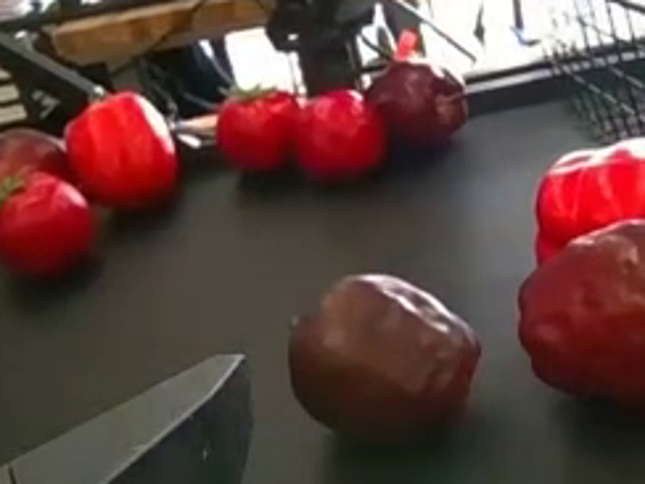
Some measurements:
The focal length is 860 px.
Q1. Is the maroon fruit near (x=384, y=358) set back farther from the camera than the spot at pixel (x=418, y=96)? Yes or no?
A1. No.

Q2. How far is the spot at pixel (x=3, y=358) from me, looking through this camera? Answer in mm.
A2. 543 mm.

Q3. How far away does the spot at pixel (x=48, y=170) sit from the point where this was shot? Answer in mm.
A3. 686 mm.

Q4. Guess how far the spot at pixel (x=223, y=138) is from the lens. Answer in mm.
A4. 691 mm.

Q5. Where along the depth axis is the spot at pixel (x=165, y=215), counting from the camera? Answer in mm.
A5. 699 mm.

Q6. How far is the spot at pixel (x=418, y=96) to the spot at pixel (x=559, y=85)? Answer in mm.
A6. 159 mm.

Q7. How far away does the spot at pixel (x=323, y=482) sit from the point where this was shot? Answer in mm.
A7. 357 mm.

Q8. The spot at pixel (x=559, y=85) — depth? Answer in mm.
A8. 732 mm.

